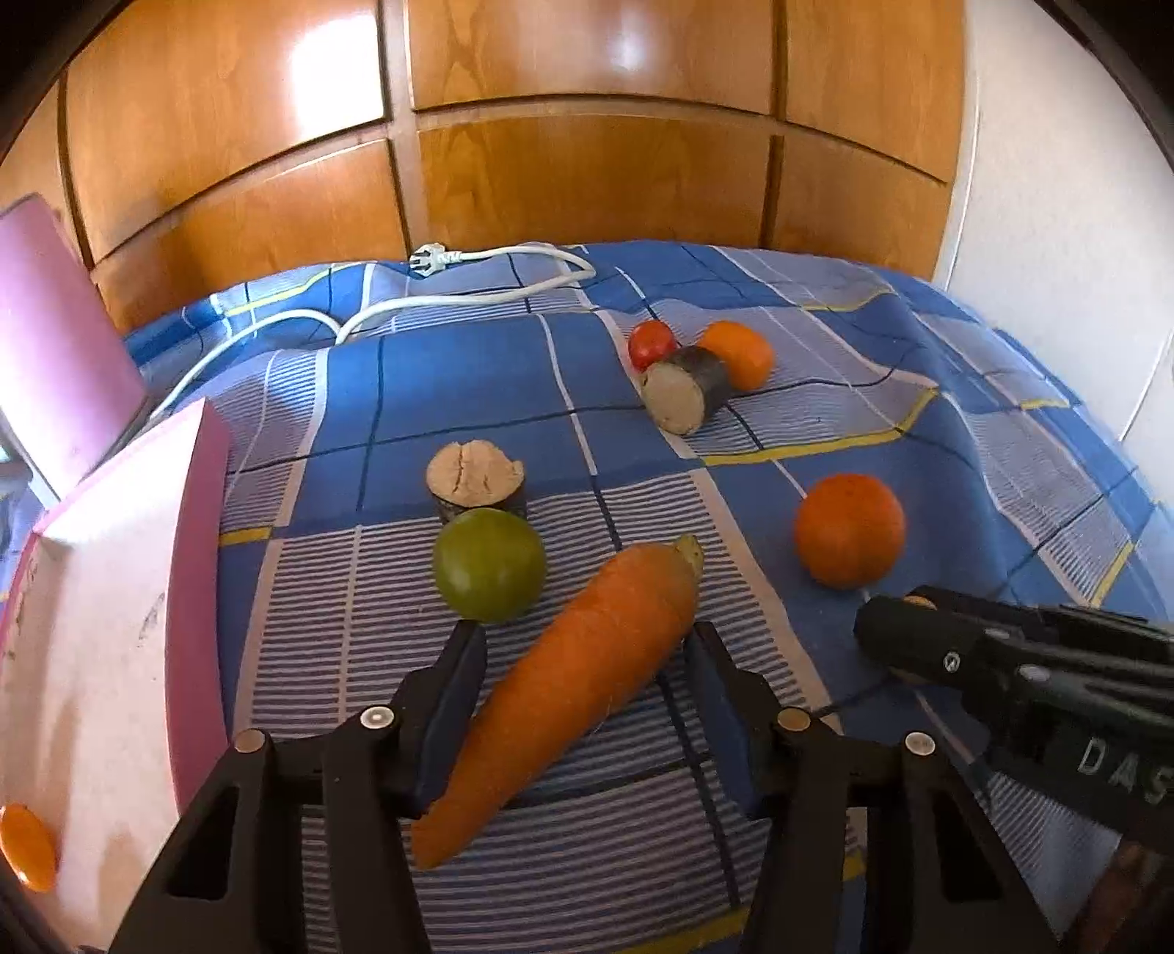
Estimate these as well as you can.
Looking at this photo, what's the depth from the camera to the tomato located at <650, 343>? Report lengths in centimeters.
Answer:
Roughly 21.7 centimeters from the viewpoint.
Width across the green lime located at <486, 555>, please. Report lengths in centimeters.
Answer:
About 3.1 centimeters across.
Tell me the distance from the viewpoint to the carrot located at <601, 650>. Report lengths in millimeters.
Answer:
About 100 millimeters from the camera.
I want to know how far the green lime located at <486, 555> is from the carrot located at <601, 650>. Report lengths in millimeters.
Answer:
Around 40 millimeters, point to point.
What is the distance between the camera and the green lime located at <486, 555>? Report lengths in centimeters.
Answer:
11.8 centimeters, roughly.
